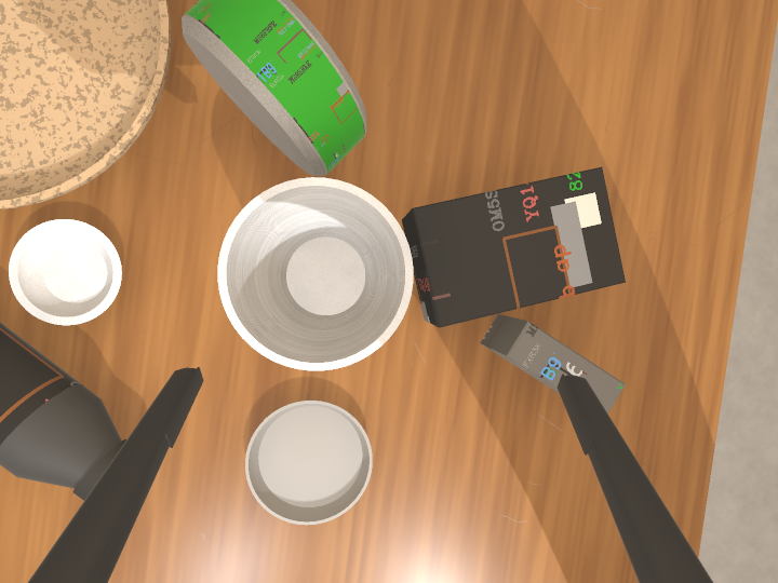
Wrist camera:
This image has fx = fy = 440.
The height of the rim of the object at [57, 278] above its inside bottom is 0.008 metres.
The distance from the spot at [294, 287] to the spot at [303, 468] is 0.102 metres.
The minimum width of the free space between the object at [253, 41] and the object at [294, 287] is 0.014 metres.
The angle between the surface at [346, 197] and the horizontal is 81°.
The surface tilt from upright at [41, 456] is 68°.
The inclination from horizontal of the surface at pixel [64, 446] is 33°.
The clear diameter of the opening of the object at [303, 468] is 0.065 metres.
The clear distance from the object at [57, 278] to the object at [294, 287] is 0.077 metres.
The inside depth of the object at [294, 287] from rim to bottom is 0.069 metres.
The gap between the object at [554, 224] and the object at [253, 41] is 0.040 metres.
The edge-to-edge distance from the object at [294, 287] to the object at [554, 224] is 0.016 metres.
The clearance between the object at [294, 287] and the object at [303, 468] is 0.041 metres.
